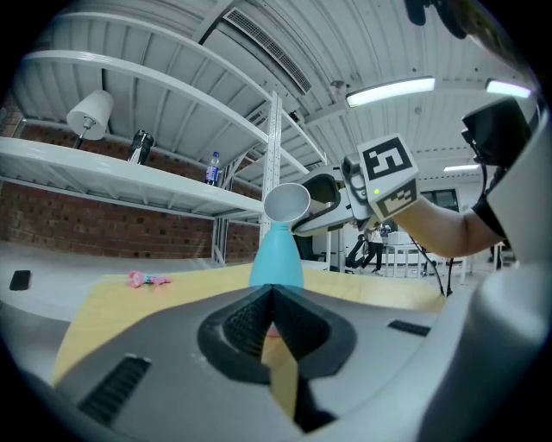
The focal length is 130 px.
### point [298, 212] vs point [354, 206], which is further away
point [298, 212]

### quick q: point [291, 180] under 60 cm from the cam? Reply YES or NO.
NO

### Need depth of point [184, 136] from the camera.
64.1 cm

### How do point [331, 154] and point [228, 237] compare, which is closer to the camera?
point [228, 237]

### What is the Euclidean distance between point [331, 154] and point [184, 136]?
310.9 cm

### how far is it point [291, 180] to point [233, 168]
57.6 cm

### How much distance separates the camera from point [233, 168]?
95.4 cm

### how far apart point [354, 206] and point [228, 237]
117.2 cm

